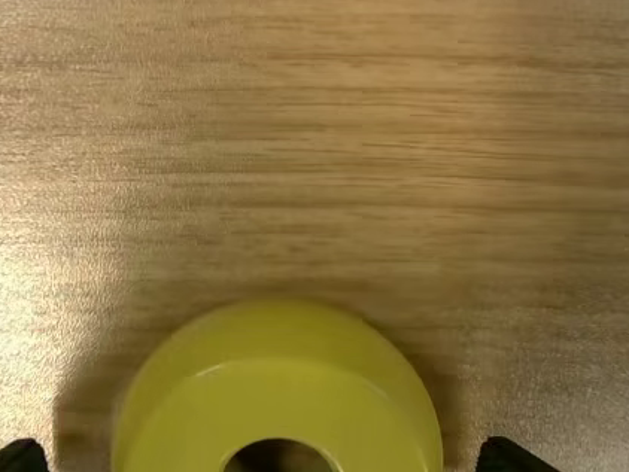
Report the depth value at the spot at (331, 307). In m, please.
about 0.093 metres
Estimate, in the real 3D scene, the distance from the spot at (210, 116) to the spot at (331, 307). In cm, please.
about 3.5 centimetres
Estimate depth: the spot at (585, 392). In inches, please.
about 3.9 inches
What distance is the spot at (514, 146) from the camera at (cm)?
about 9.0 centimetres
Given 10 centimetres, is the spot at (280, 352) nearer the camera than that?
yep
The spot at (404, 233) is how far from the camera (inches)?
about 3.6 inches
